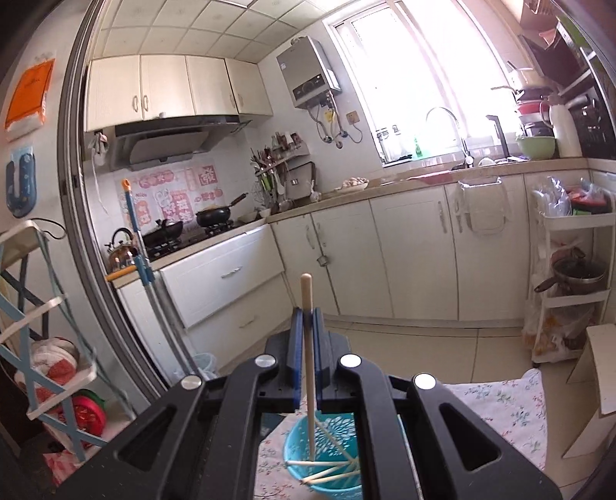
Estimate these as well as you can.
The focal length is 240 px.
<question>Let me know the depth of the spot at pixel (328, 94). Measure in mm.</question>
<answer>1363 mm.</answer>
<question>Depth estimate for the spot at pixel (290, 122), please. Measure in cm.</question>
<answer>It's roughly 172.3 cm from the lens.</answer>
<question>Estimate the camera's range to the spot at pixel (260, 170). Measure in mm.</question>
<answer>Depth: 1932 mm.</answer>
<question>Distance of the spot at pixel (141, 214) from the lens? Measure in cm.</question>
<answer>136.2 cm.</answer>
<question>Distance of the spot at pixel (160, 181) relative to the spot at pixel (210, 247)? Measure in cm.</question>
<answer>They're about 83.8 cm apart.</answer>
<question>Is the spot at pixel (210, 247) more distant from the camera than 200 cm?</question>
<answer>No.</answer>
